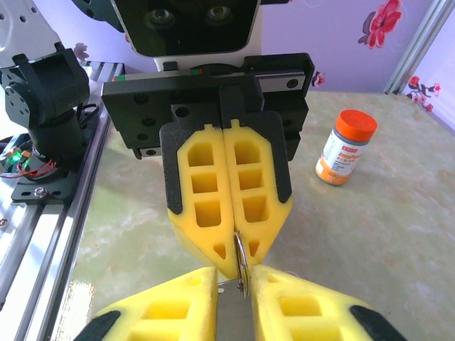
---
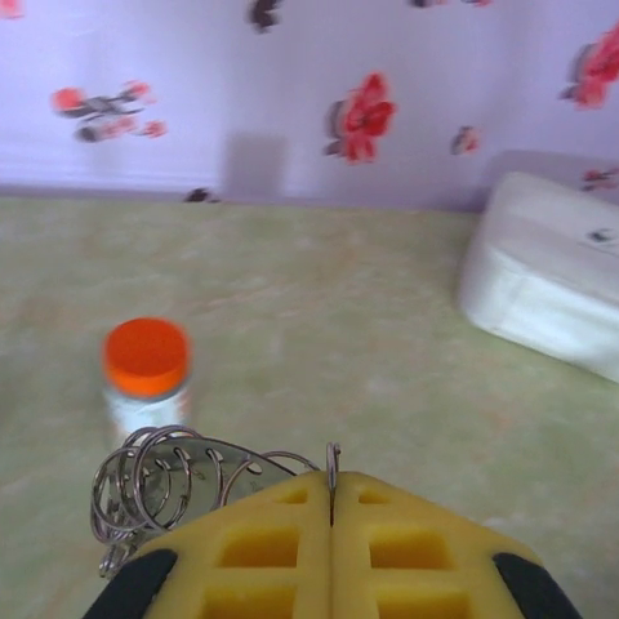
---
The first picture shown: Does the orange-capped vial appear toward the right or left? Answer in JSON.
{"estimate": "right"}
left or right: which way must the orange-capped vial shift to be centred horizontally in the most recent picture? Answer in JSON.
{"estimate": "right"}
